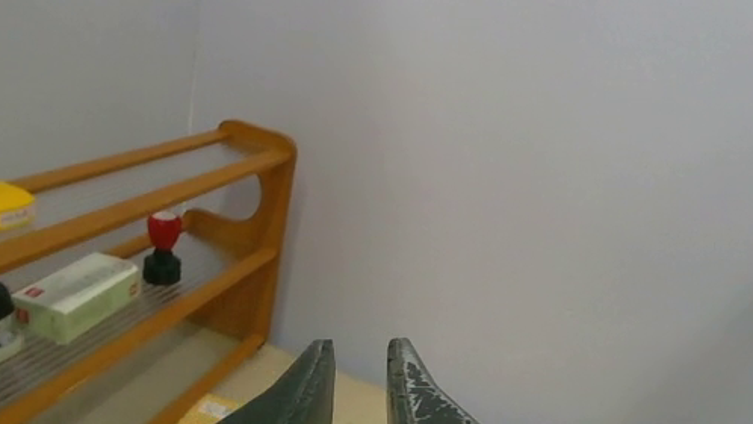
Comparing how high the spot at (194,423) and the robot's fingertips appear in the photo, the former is lower.
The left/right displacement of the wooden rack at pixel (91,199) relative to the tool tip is 24.3 centimetres left.
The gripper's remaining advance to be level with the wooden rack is 28.5 centimetres.
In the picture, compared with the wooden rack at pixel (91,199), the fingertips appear lower.
